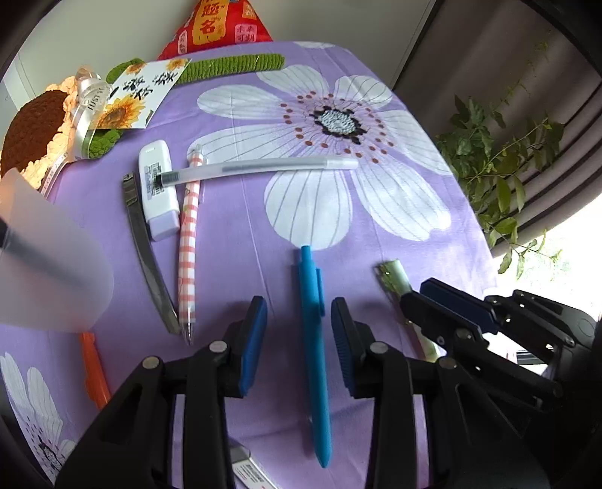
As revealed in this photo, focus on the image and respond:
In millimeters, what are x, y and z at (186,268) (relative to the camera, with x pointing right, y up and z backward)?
(-67, -13, -121)

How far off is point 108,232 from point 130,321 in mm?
69

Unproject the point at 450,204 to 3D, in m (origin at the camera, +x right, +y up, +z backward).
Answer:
(0.138, 0.038, -0.181)

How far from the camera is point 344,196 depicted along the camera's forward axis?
0.16 meters

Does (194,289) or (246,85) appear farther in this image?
(246,85)

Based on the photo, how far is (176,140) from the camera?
15.9 cm

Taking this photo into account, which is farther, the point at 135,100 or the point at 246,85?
the point at 246,85

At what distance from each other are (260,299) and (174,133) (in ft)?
0.53

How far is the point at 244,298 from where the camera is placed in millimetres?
128

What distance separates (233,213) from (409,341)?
0.14 metres

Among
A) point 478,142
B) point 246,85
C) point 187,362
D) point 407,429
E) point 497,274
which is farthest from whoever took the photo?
point 478,142

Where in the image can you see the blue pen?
[314,354]

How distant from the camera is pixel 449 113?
50.3 cm

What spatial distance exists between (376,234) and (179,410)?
174 millimetres

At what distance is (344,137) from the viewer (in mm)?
186

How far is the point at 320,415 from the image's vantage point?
0.339 ft

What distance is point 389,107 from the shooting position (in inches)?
8.51

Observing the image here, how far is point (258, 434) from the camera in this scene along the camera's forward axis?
0.328ft
